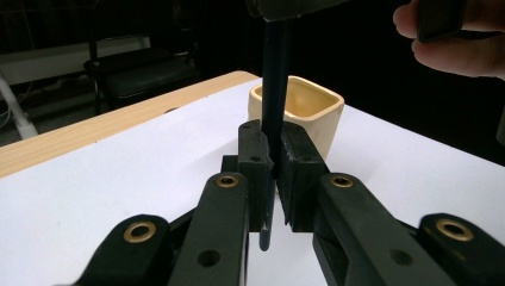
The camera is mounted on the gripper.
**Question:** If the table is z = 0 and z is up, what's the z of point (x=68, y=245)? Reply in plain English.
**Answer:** Its height is 0 millimeters.

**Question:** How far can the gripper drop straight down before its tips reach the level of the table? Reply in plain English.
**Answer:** The drop is 168 millimeters.

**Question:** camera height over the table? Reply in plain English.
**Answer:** The camera is at 237 millimeters.

